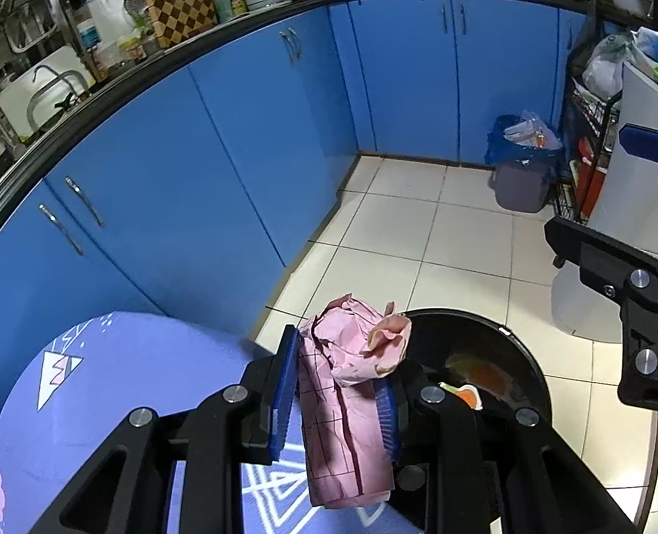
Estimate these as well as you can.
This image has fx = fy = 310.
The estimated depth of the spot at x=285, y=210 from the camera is thirty-seven inches.
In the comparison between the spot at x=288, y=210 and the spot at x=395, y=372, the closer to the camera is the spot at x=395, y=372.
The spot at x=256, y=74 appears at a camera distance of twenty-seven inches.
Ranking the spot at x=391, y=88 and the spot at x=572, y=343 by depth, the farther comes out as the spot at x=391, y=88.
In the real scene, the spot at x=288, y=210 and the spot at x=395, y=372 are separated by thirty-six inches, point to point.
